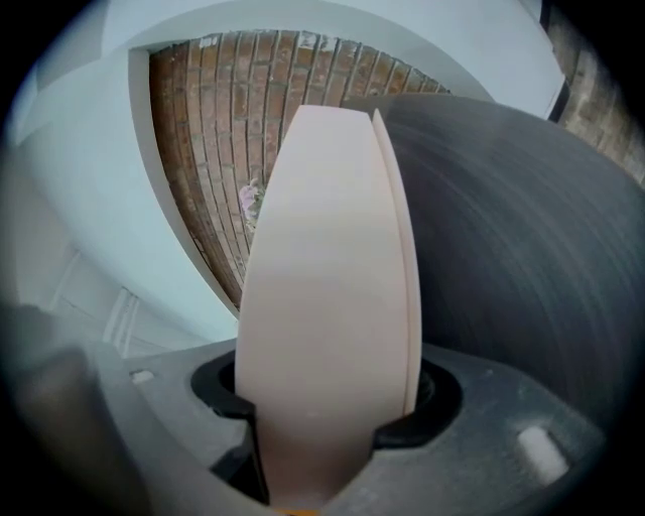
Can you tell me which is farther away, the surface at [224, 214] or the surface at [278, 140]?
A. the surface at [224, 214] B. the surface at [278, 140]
A
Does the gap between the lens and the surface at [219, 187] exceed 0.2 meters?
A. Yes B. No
A
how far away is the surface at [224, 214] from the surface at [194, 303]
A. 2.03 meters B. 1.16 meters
B
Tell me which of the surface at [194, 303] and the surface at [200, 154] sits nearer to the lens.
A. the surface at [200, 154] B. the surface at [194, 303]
A
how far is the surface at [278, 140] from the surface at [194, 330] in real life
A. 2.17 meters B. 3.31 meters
B
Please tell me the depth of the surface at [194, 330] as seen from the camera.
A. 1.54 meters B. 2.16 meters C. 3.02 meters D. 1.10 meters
B
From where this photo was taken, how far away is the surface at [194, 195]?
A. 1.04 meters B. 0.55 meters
B
